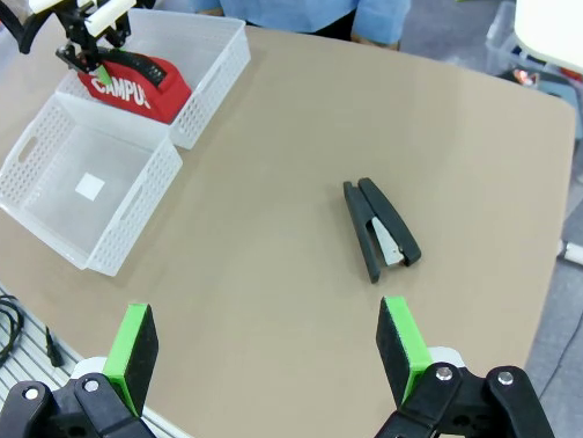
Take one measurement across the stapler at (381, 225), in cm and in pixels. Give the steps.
Real size ≈ 5.3 cm
Endpoints: (357, 233), (401, 219)
Size in pixels = √((401 - 357)² + (233 - 219)²) = 46 px
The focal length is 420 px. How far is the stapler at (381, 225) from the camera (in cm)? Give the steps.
Distance from the camera = focal length · real size / size in pixels = 420 · 5.3 / 46 = 48.4 cm
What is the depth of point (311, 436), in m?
0.394
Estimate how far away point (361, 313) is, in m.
0.444
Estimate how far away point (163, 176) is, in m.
0.569
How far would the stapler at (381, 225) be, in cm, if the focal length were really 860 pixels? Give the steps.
Distance from the camera = focal length · real size / size in pixels = 860 · 5.3 / 46 = 99.1 cm
